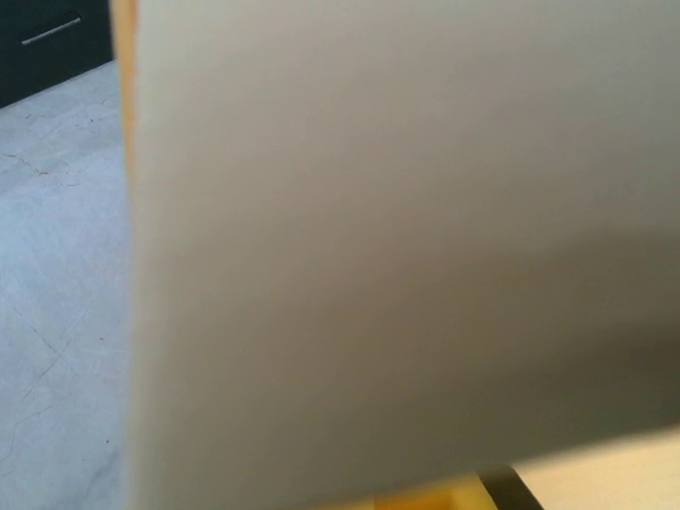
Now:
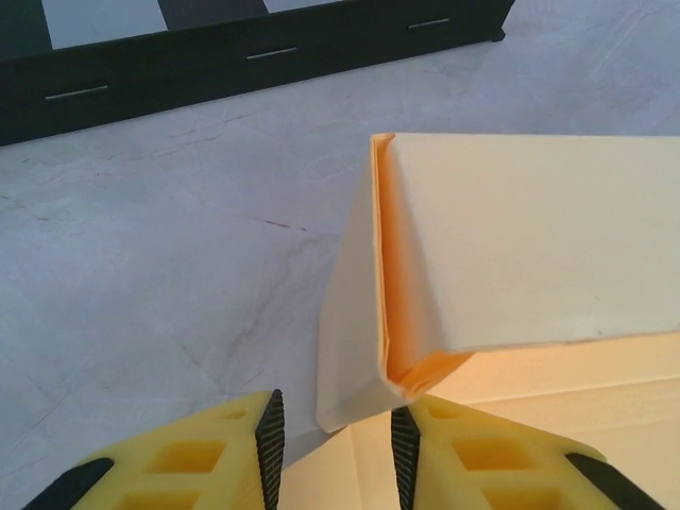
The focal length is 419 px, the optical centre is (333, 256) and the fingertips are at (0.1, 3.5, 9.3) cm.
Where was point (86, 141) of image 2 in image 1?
[81, 88]
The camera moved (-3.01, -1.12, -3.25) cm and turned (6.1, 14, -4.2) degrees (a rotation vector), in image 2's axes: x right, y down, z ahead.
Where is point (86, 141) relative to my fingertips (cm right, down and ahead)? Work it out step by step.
Match in image 1: (81, 88)
Lens distortion: small
With the camera's turn undone = (81, 88) rotated by (-6.1, -14, 4.2) degrees = (-55, 86)
Parallax in x = -55 - 86 = -141 px
Pixels from centre = -55 - 333 = -388 px
Depth = (focal length · move right - pixels from centre · move ahead) / parallax = (419 · (-3.01) - (-388) · (-3.25)) / (-141) = (-1261.19 - 1261) / (-141) = -2522.19 / (-141) = 17.9 cm
Right of the camera ≈ -10.7 cm
Down from the camera ≈ -5.0 cm
From the fingertips = (right, down, depth) - fingertips = (-10.7, -5.0, 17.9) - (0.1, 3.5, 9.3) = (-10.8, -8.5, 8.6) cm
Is that point where the fingertips would close? no
